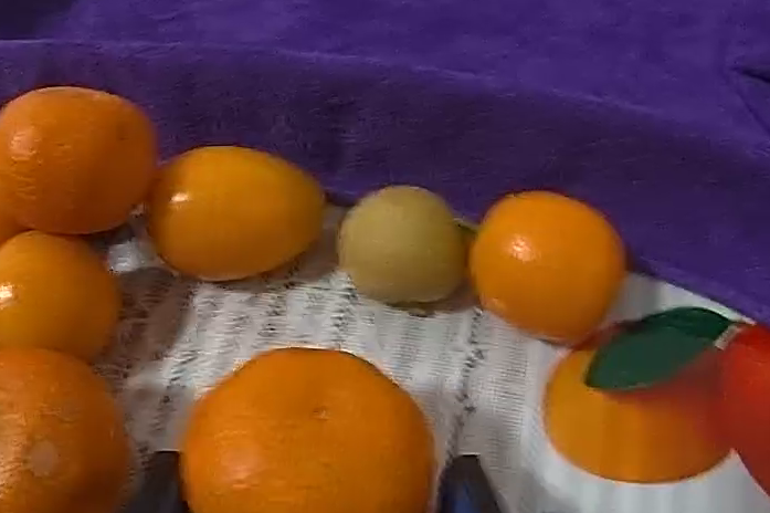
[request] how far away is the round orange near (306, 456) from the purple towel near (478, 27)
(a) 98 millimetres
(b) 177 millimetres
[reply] (b)
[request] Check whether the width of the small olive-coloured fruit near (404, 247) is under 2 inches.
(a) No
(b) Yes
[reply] (b)
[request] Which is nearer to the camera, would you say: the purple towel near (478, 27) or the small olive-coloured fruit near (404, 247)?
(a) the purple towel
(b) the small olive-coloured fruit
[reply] (b)
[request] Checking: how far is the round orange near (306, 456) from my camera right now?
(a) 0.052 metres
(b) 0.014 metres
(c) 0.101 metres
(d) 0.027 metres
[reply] (c)
